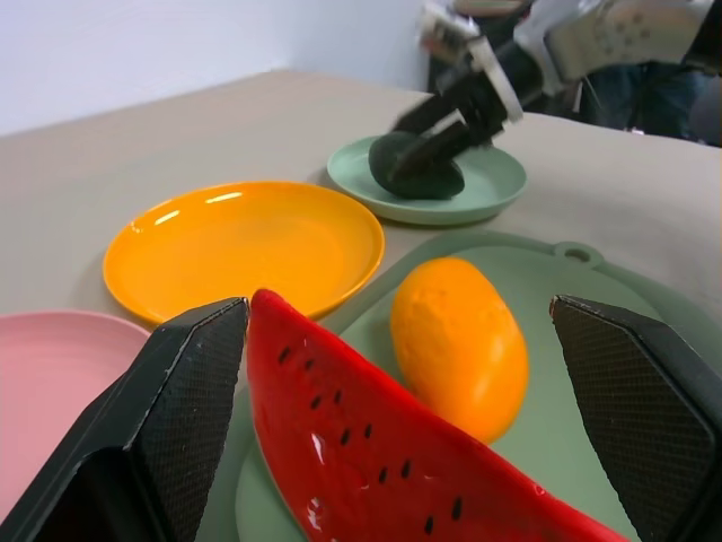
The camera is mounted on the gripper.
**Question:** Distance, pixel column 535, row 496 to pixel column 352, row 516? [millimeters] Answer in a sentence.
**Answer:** The estimated distance from pixel column 352, row 516 to pixel column 535, row 496 is 71 mm.

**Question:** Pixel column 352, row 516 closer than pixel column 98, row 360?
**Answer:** yes

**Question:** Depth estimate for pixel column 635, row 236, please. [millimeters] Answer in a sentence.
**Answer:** The distance between the lens and pixel column 635, row 236 is 368 mm.

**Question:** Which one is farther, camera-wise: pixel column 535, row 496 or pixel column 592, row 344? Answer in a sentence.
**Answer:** Depth comparison of pixel column 535, row 496 and pixel column 592, row 344: the farther is pixel column 535, row 496.

